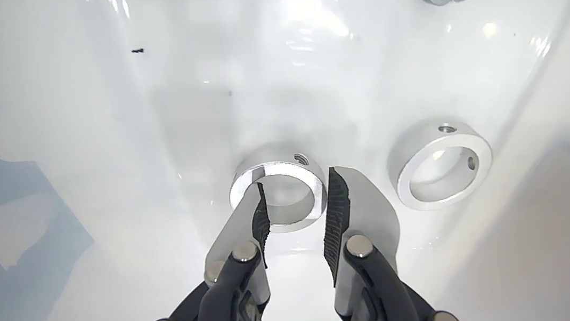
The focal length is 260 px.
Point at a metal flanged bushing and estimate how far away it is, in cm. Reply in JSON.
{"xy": [438, 162], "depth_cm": 14.3}
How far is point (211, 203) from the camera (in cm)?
15.1
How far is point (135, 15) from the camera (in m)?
0.088
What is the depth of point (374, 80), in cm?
11.0
